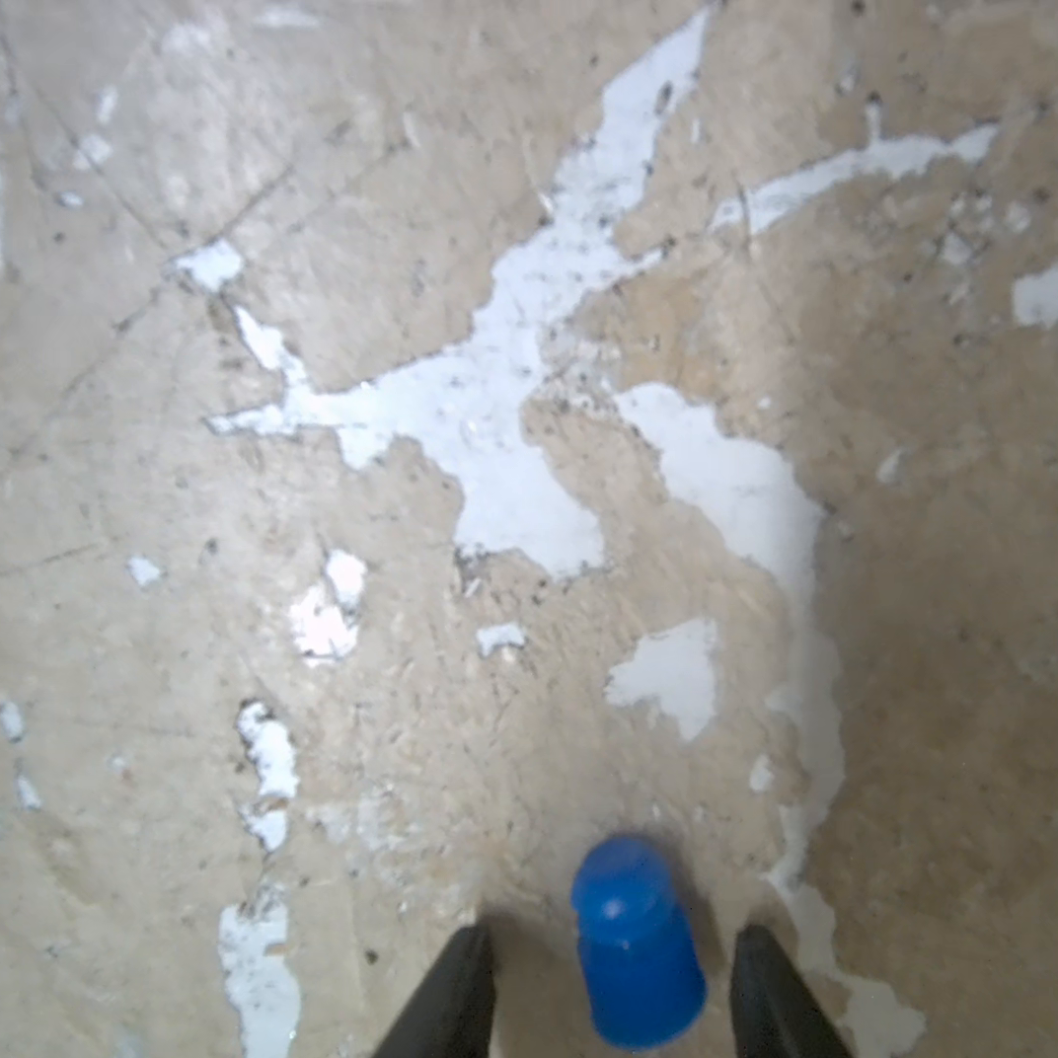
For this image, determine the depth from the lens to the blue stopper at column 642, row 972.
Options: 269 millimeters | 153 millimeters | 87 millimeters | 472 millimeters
87 millimeters
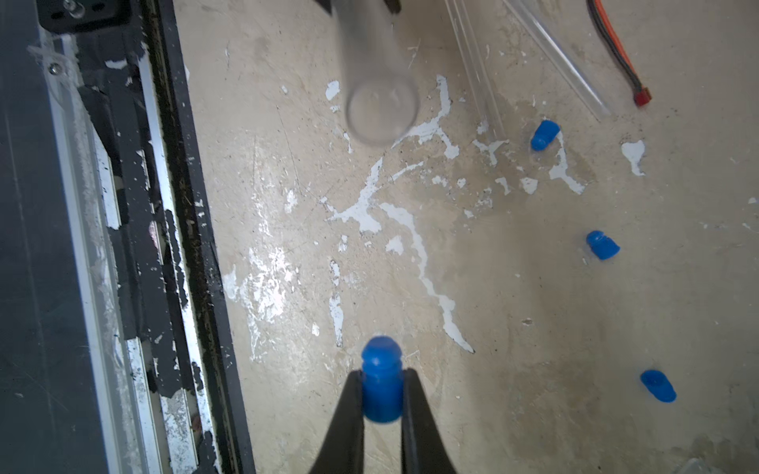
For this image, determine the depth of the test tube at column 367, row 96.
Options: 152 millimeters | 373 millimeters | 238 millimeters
238 millimeters
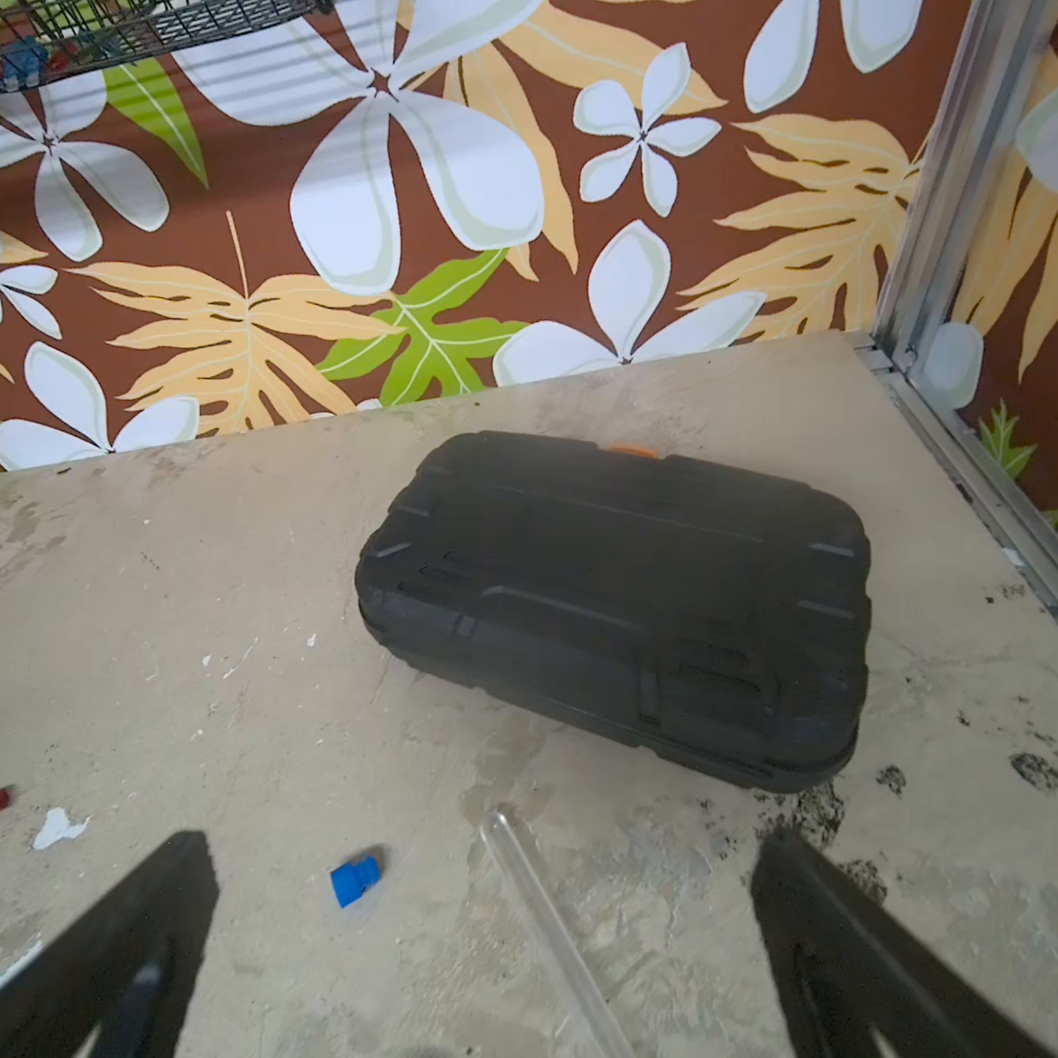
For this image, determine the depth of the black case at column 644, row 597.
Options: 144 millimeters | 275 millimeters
275 millimeters
